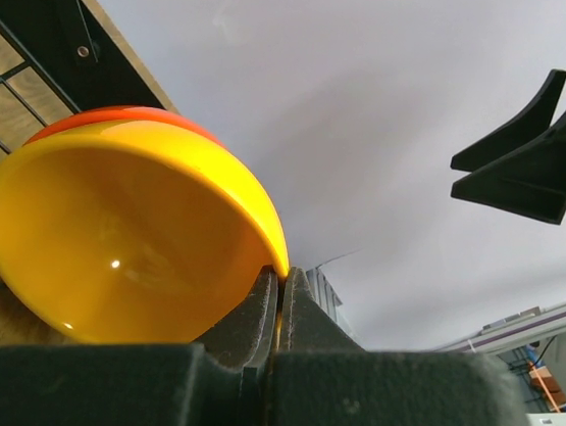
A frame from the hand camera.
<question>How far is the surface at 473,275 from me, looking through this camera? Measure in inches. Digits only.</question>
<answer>26.0</answer>
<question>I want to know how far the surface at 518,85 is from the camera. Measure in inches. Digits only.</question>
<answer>19.4</answer>
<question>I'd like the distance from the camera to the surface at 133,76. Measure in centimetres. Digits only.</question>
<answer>23.9</answer>
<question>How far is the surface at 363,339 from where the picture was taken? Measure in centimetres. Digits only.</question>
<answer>75.1</answer>
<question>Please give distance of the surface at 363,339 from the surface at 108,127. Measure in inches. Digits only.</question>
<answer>28.1</answer>
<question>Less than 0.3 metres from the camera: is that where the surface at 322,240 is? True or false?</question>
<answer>false</answer>
